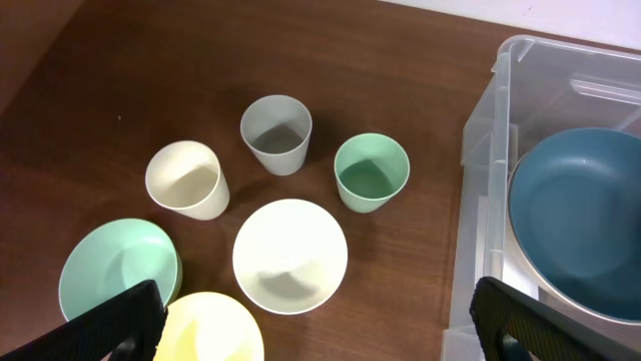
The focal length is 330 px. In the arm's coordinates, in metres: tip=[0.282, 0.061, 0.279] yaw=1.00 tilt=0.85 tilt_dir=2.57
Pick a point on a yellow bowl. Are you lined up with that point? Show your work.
Yellow bowl: at (210, 332)
Going straight down, the gripper lands at: (319, 312)
Gap right in the picture ≈ -0.119 m
Gap up in the picture ≈ -0.022 m
Picture right, in the arm's axes = (cos(yaw), sin(yaw)) = (cos(1.00), sin(1.00)) = (0.540, 0.841)
Picture up, in the arm's axes = (-sin(yaw), cos(yaw)) = (-0.841, 0.540)
Move = gap right × picture right + gap up × picture up = -0.119 × (0.540, 0.841) + (-0.022) × (-0.841, 0.540) = (-0.046, -0.112) m
New position = tip + move = (0.282, 0.061) + (-0.046, -0.112) = (0.236, -0.051) m
Distance to move = √((-0.046)² + (-0.112)²) = 0.121 m
Lined up (within 0.02 m)? 0.121 ≥ 0.02, so no
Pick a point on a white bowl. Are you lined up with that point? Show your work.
White bowl: at (290, 247)
Going straight down, the gripper lands at: (319, 312)
Gap right in the picture ≈ -0.034 m
Gap up in the picture ≈ 0.072 m
Picture right, in the arm's axes = (cos(yaw), sin(yaw)) = (cos(1.00), sin(1.00)) = (0.540, 0.841)
Picture up, in the arm's axes = (-sin(yaw), cos(yaw)) = (-0.841, 0.540)
Move = gap right × picture right + gap up × picture up = -0.034 × (0.540, 0.841) + 0.072 × (-0.841, 0.540) = (-0.079, 0.010) m
New position = tip + move = (0.282, 0.061) + (-0.079, 0.010) = (0.203, 0.071) m
Distance to move = √((-0.079)² + 0.010²) = 0.080 m
Lined up (within 0.02 m)? 0.080 ≥ 0.02, so no
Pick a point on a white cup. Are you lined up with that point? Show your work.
White cup: at (185, 182)
Going straight down, the gripper lands at: (319, 312)
Gap right in the picture ≈ -0.160 m
Gap up in the picture ≈ 0.142 m
Picture right, in the arm's axes = (cos(yaw), sin(yaw)) = (cos(1.00), sin(1.00)) = (0.540, 0.841)
Picture up, in the arm's axes = (-sin(yaw), cos(yaw)) = (-0.841, 0.540)
Move = gap right × picture right + gap up × picture up = -0.160 × (0.540, 0.841) + 0.142 × (-0.841, 0.540) = (-0.206, -0.058) m
New position = tip + move = (0.282, 0.061) + (-0.206, -0.058) = (0.076, 0.003) m
Distance to move = √((-0.206)² + (-0.058)²) = 0.214 m
Lined up (within 0.02 m)? 0.214 ≥ 0.02, so no
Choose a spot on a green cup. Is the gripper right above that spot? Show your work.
Green cup: at (373, 160)
Going straight down, the gripper lands at: (319, 312)
Gap right in the picture ≈ 0.063 m
Gap up in the picture ≈ 0.171 m
Picture right, in the arm's axes = (cos(yaw), sin(yaw)) = (cos(1.00), sin(1.00)) = (0.540, 0.841)
Picture up, in the arm's axes = (-sin(yaw), cos(yaw)) = (-0.841, 0.540)
Move = gap right × picture right + gap up × picture up = 0.063 × (0.540, 0.841) + 0.171 × (-0.841, 0.540) = (-0.110, 0.145) m
New position = tip + move = (0.282, 0.061) + (-0.110, 0.145) = (0.172, 0.206) m
Distance to move = √((-0.110)² + 0.145²) = 0.182 m
Lined up (within 0.02 m)? 0.182 ≥ 0.02, so no
